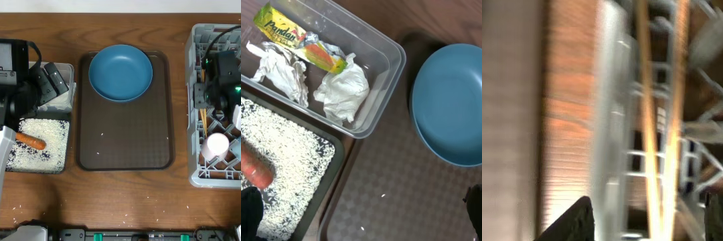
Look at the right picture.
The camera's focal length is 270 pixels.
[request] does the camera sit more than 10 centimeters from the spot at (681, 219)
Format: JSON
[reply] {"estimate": true}
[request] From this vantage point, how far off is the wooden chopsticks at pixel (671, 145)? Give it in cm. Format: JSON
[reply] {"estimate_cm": 19.3}
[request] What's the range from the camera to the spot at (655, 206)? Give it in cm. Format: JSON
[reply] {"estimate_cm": 19.8}
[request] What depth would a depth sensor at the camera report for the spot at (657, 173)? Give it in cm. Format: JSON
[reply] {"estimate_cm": 19.8}
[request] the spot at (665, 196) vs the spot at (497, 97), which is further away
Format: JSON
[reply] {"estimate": "spot at (497, 97)"}
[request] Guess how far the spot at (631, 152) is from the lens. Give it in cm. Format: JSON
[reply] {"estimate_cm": 20.0}
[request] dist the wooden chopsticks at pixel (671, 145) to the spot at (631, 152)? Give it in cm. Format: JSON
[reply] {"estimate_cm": 3.1}
